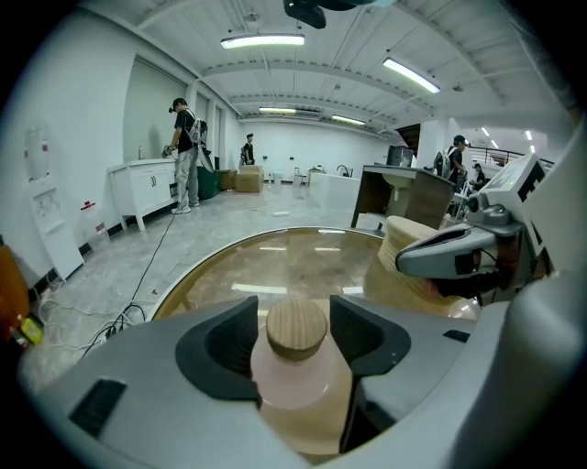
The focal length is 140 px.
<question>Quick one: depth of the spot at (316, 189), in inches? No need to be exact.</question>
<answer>113in</answer>
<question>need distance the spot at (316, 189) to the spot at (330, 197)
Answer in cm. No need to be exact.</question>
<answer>64cm</answer>
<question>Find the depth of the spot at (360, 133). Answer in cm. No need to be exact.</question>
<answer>485cm</answer>
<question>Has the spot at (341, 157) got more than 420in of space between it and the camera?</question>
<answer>nope</answer>
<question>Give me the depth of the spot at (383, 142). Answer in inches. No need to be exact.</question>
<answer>198in</answer>
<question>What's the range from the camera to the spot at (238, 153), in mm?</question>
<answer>5044mm</answer>
